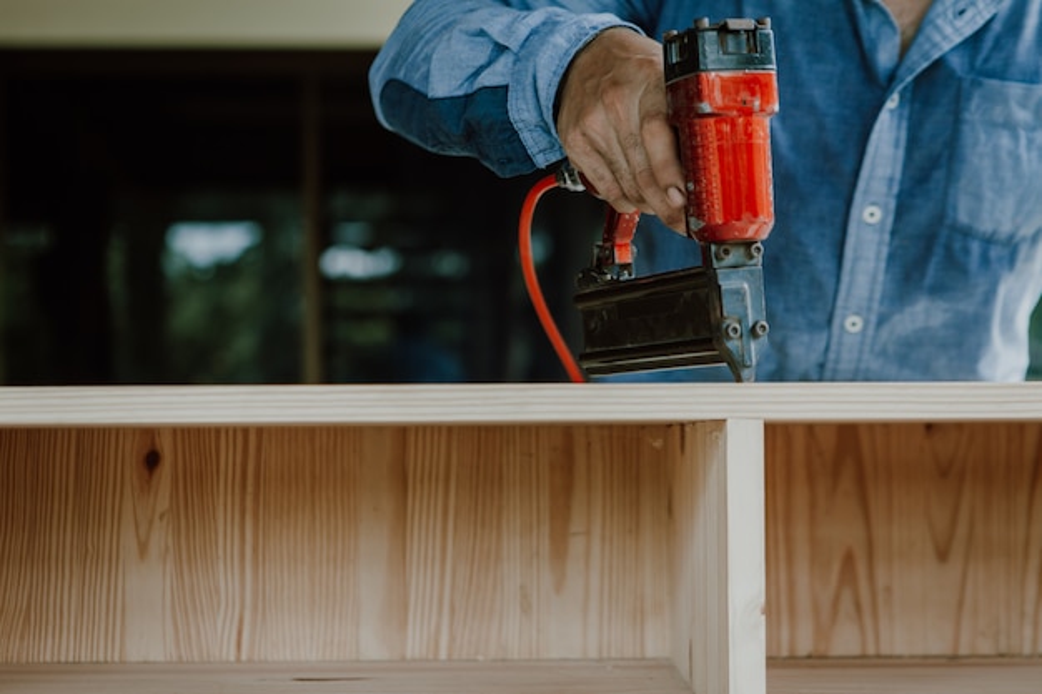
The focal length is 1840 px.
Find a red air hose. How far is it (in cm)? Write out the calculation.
Position in the image: (535, 280)
Edges: (528, 192), (571, 381)
Span in pixels = sqrt((571 - 528)^2 + (381 - 192)^2) = 194 px
Physical span ≈ 15.2 cm
Distance from the camera = focal length * physical span / span in pixels = 1840 * 15.2 / 194 = 144.2 cm
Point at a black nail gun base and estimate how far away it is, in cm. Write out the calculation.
Position in the image: (676, 317)
Edges: (583, 333), (763, 300)
Span in pixels = sqrt((763 - 583)^2 + (333 - 300)^2) = 183 px
Physical span ≈ 12.1 cm
Distance from the camera = focal length * physical span / span in pixels = 1840 * 12.1 / 183 = 121.7 cm
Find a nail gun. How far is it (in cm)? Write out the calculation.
Position in the image: (714, 218)
Edges: (658, 368), (744, 19)
Span in pixels = sqrt((744 - 658)^2 + (368 - 19)^2) = 359 px
Physical span ≈ 23.0 cm
Distance from the camera = focal length * physical span / span in pixels = 1840 * 23.0 / 359 = 117.9 cm
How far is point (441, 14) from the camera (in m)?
1.50
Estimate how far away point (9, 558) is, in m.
1.35
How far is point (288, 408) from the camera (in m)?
1.10
